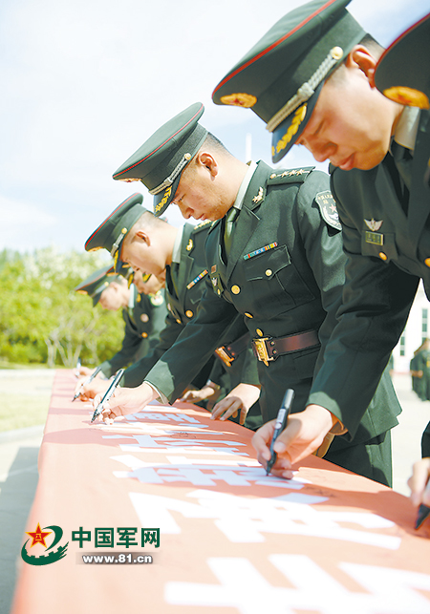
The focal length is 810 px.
<question>The cap visor near (x=292, y=127) or the shoulder board near (x=290, y=176), farther from camera? Format: JSON</question>
<answer>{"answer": "shoulder board"}</answer>
<question>wondering how long the shoulder board near (x=290, y=176) is
(in m) Format: JSON</question>
<answer>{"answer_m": 0.12}</answer>
<question>distance from camera to the soldier near (x=258, y=278)? (in m) Format: JSON</question>
<answer>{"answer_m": 1.98}</answer>
